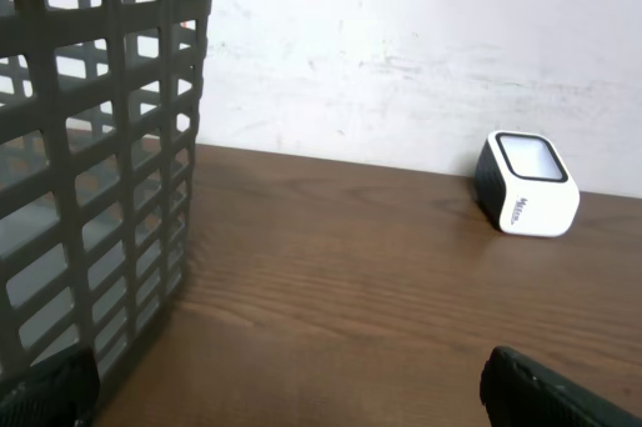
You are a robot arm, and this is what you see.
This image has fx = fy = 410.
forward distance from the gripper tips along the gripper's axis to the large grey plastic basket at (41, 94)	2.2 inches
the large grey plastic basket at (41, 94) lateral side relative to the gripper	left
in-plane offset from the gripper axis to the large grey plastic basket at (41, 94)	left 2.9 inches / up 2.1 inches
